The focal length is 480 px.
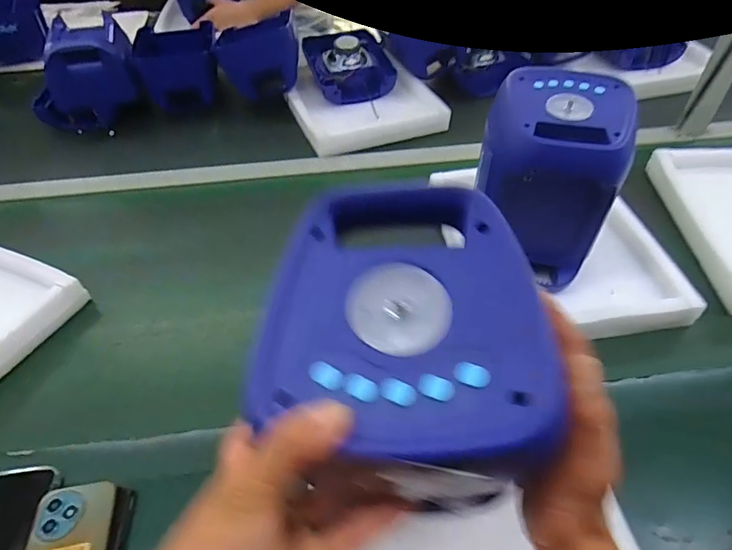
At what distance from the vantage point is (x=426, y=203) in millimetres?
290

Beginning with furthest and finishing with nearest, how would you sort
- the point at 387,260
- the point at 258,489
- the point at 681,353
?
1. the point at 681,353
2. the point at 387,260
3. the point at 258,489

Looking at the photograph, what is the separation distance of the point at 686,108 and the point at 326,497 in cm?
109.3

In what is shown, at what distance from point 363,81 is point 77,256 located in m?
0.679

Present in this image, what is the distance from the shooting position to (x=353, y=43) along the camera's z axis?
1129 mm

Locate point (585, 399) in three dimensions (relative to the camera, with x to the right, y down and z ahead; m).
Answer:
(0.111, 0.063, 0.243)

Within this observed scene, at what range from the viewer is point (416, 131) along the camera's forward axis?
40.77 inches

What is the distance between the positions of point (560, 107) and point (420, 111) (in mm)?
509

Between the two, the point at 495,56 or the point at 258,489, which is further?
the point at 495,56

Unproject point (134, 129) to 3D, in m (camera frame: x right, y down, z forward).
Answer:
(-0.536, -0.335, 1.117)

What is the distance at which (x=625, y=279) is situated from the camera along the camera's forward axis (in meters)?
0.704

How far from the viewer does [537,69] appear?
0.624 metres

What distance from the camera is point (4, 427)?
614 millimetres

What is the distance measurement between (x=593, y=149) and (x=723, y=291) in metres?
0.342

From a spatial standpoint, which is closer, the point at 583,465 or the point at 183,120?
the point at 583,465

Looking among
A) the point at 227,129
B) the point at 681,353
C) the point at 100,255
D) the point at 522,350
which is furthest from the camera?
the point at 227,129

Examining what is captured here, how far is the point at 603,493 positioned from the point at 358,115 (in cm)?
93.1

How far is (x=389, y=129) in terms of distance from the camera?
103.2 centimetres

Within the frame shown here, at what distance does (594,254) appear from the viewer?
0.743m

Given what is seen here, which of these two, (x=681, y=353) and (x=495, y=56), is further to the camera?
(x=495, y=56)

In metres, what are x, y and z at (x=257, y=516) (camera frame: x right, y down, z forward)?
(-0.045, 0.100, 0.199)

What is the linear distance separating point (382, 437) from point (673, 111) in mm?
1101

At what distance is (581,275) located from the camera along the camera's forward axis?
0.719 m
